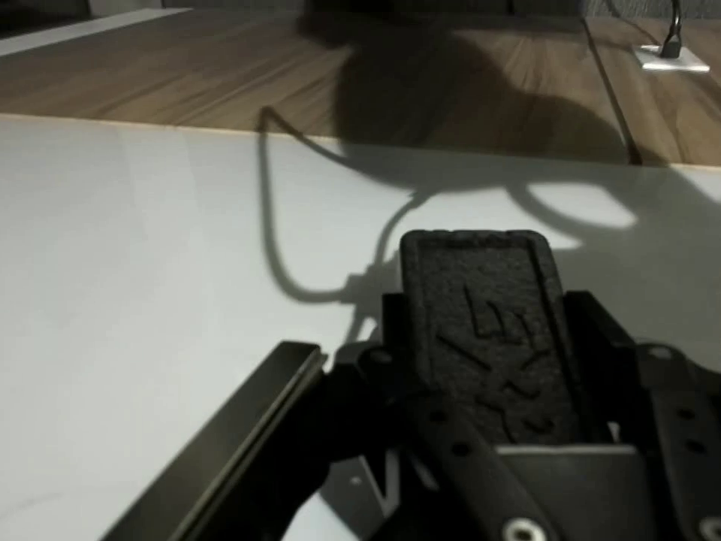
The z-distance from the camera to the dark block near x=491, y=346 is 148 millimeters.
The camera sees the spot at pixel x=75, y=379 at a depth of 257 millimeters.
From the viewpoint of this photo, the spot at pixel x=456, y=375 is 143 millimeters away.
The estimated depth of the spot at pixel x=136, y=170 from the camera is 473 millimeters.
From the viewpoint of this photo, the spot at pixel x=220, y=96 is 670 millimeters away.
